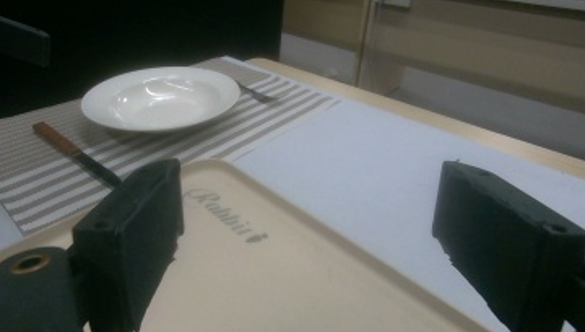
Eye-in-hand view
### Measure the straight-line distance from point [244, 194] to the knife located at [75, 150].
Approx. 218 millimeters

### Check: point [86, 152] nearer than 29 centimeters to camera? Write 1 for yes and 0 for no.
0

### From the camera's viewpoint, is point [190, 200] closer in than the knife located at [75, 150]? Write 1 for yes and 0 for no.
1

